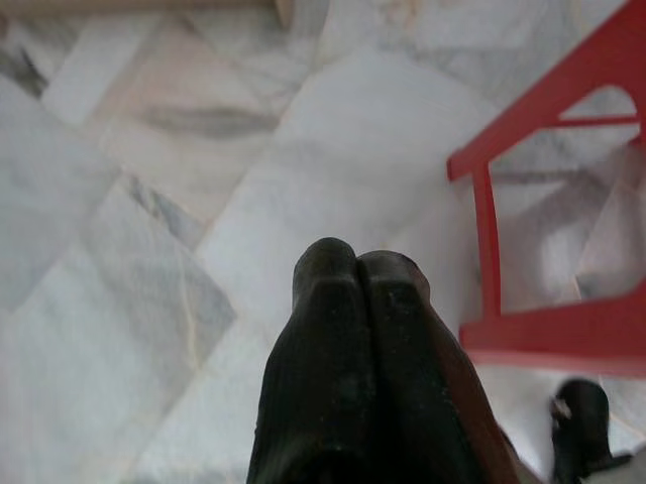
Q1. If I'm looking through this camera, how far away is pixel (37,373)? In centimetres, please. Leave out the unit.
A1. 68.2

Q2. Give me the range from the camera to pixel (433,216). In centimetres, please. Leave out the unit.
A2. 65.8

Q3. What's the camera's distance to pixel (151,45)? In centimetres, please. Leave out the unit.
A3. 79.5

Q4. Next, the distance between pixel (184,444) and pixel (446,111). In centimetres, please. Leave out the unit.
A4. 68.4

Q5. How much distance separates the camera from pixel (446,111)? In centimetres, please. Leave out the unit.
A5. 68.9

Q6. How far back from the lens is pixel (468,81)? In centimetres, please. Leave out the unit.
A6. 69.5

Q7. Which one is closer up, pixel (113,133) or pixel (184,444)?
A7. pixel (184,444)

